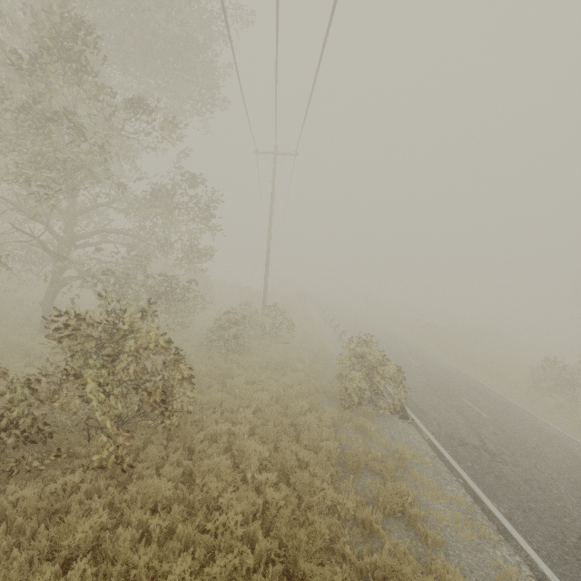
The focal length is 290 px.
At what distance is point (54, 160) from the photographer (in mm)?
7879

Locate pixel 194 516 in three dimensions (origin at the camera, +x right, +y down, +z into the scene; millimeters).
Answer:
(-1869, 4402, 5668)

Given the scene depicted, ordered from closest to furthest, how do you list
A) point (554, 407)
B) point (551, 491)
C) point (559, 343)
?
point (551, 491)
point (554, 407)
point (559, 343)

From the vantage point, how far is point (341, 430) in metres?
9.64

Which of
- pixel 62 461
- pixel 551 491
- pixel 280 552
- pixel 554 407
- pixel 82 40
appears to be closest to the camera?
pixel 280 552

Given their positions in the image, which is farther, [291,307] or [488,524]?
[291,307]

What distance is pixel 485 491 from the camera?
7.70m

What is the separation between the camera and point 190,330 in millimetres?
17109

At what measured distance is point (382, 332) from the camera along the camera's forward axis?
27.0 meters

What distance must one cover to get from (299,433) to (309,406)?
1.69 meters

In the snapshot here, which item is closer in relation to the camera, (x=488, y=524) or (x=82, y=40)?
(x=82, y=40)

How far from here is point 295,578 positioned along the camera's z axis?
4.93 meters

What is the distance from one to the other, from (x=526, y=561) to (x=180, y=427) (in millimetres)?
8395

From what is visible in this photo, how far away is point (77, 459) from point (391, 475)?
7.51 metres

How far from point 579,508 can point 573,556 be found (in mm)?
2149

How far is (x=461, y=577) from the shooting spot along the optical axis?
5.22 m

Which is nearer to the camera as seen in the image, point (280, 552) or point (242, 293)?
point (280, 552)

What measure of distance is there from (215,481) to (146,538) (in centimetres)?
141

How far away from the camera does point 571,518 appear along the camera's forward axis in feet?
23.5

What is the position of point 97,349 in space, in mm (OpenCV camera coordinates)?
(-4542, 1400, 6840)
